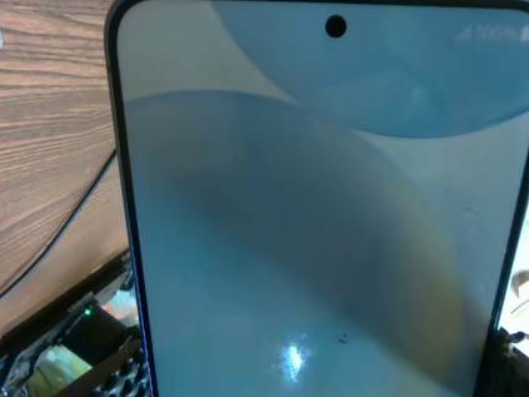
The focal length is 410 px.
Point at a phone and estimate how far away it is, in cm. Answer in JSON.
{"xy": [330, 115], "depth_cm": 7.3}
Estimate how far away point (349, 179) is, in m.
0.077
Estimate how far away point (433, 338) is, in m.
0.089
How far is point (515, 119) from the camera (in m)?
0.071
